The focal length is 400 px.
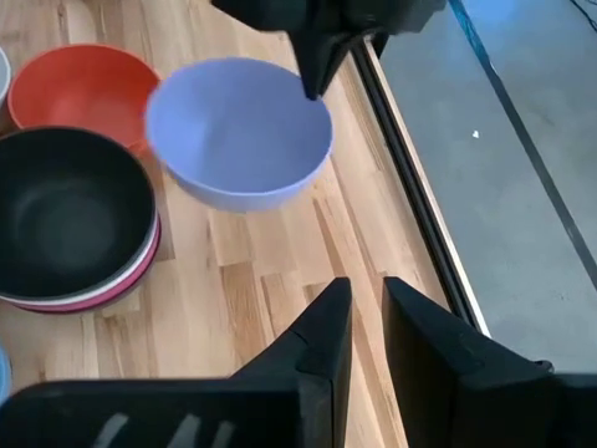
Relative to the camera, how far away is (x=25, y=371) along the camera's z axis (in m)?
0.404

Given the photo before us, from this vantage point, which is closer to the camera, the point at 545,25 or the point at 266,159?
the point at 266,159

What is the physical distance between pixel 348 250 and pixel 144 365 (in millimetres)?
267

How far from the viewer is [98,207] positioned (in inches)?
17.10

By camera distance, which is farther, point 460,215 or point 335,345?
point 460,215

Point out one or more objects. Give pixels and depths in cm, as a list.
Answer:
- magenta bowl (116, 289): 36.5 cm
- dark frame rail (407, 187): 58.1 cm

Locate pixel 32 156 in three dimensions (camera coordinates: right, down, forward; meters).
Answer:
(-0.235, -0.060, 0.379)

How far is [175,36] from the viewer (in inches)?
24.25

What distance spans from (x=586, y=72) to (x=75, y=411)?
315.3 cm

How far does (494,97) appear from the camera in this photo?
2105 millimetres

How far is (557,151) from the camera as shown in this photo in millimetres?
2039

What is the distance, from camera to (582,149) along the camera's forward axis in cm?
208.6

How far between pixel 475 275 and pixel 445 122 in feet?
2.593

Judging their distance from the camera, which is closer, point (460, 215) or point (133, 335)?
point (133, 335)

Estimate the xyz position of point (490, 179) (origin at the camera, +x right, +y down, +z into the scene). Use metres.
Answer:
(0.926, -0.213, 1.862)

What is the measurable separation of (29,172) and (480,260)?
1.654 meters

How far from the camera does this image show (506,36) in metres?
2.363

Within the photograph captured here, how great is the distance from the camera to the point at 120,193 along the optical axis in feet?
1.369
